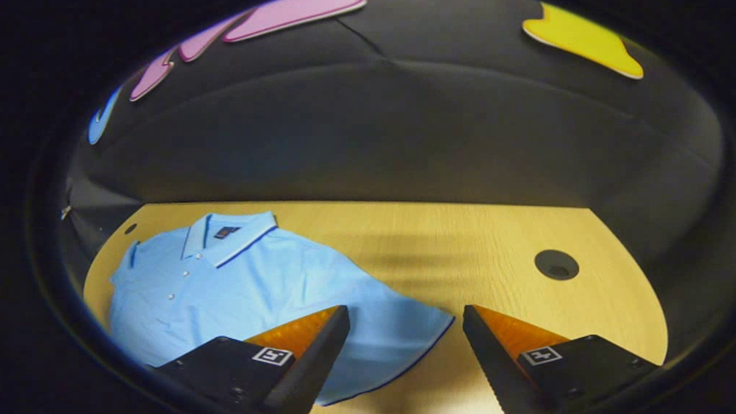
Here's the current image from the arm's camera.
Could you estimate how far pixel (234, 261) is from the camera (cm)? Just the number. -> 22.5
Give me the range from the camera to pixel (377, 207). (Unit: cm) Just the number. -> 30.6
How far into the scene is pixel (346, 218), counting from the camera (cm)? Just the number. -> 28.8
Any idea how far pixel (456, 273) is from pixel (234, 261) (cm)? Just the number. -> 25.5
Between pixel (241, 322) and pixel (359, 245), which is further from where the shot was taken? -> pixel (359, 245)
